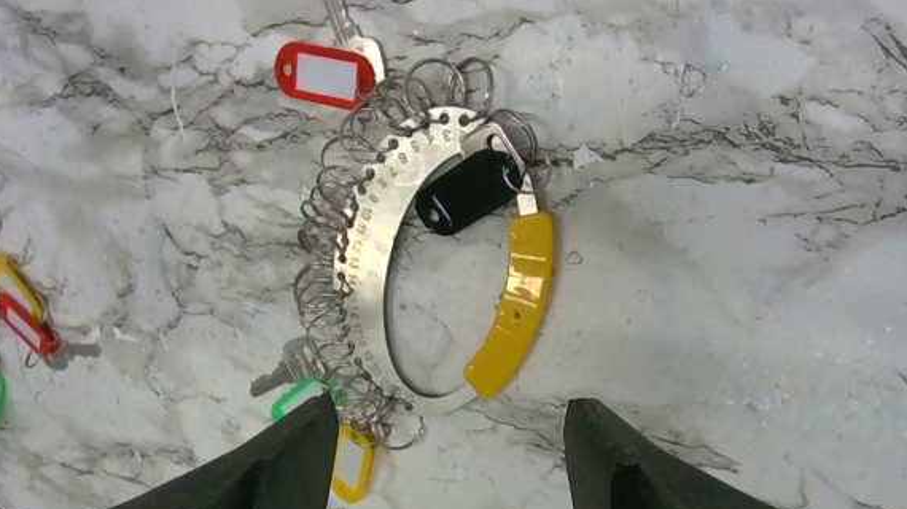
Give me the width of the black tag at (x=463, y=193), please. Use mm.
24
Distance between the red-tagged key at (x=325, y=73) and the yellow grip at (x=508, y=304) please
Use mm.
121
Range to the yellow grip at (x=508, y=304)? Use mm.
248
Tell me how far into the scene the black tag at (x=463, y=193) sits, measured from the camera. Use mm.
238
